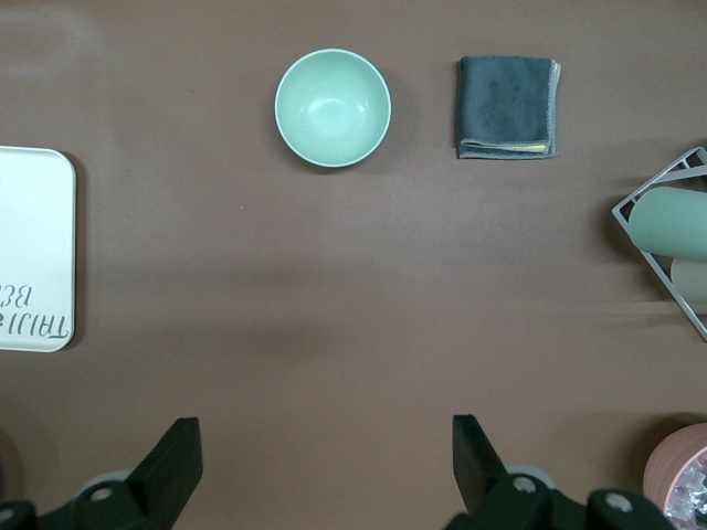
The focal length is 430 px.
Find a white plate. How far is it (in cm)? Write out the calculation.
Position in the image: (38, 177)
Edges: (38, 149), (38, 350)
Span in the image = 350 - 149 = 201 px
Actual span ≈ 26.6 cm
Depth = focal length * actual span / span in the image = 430 * 26.6 / 201 = 56.9 cm
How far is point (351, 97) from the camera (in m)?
0.532
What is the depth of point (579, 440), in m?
0.576
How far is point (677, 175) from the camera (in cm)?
51.4
